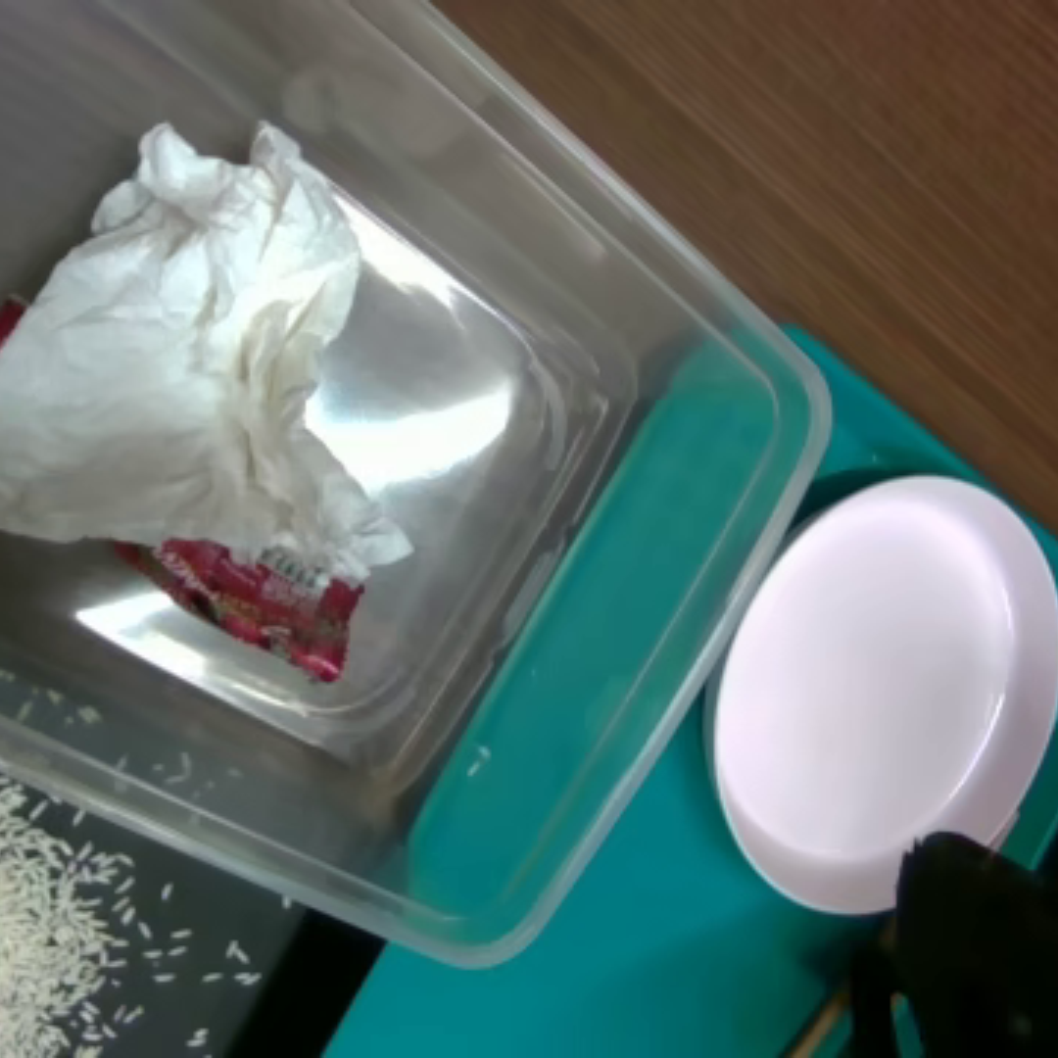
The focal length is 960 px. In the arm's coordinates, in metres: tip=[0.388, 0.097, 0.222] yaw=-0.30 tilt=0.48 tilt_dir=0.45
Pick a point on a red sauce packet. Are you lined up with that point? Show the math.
Red sauce packet: pixel (271, 603)
Where the gripper would land: (211, 566)
Error right in the image ≈ 0.016 m
Error up in the image ≈ -0.013 m
Image right, in the arm's axes = (cos(yaw), sin(yaw)) = (cos(-0.30), sin(-0.30)) = (0.955, -0.296)
Image up, in the arm's axes = (-sin(yaw), cos(yaw)) = (0.296, 0.955)
Move = error right × image right + error up × image up = 0.016 × (0.955, -0.296) + (-0.013) × (0.296, 0.955) = (0.011, -0.017) m
Goal = tip + move = (0.388, 0.097) + (0.011, -0.017) = (0.399, 0.080) m
Distance to move = √(0.011² + (-0.017)²) = 0.02025 m
Lined up (within 0.02 m)? 0.02025 ≥ 0.02, so no
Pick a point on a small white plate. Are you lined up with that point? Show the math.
Small white plate: pixel (886, 692)
Where the gripper would land: (211, 566)
Error right in the image ≈ 0.291 m
Error up in the image ≈ -0.078 m
Image right, in the arm's axes = (cos(yaw), sin(yaw)) = (cos(-0.30), sin(-0.30)) = (0.955, -0.296)
Image up, in the arm's axes = (-sin(yaw), cos(yaw)) = (0.296, 0.955)
Move = error right × image right + error up × image up = 0.291 × (0.955, -0.296) + (-0.078) × (0.296, 0.955) = (0.255, -0.161) m
Goal = tip + move = (0.388, 0.097) + (0.255, -0.161) = (0.643, -0.064) m
Distance to move = √(0.255² + (-0.161)²) = 0.302 m
Lined up (within 0.02 m)? 0.302 ≥ 0.02, so no
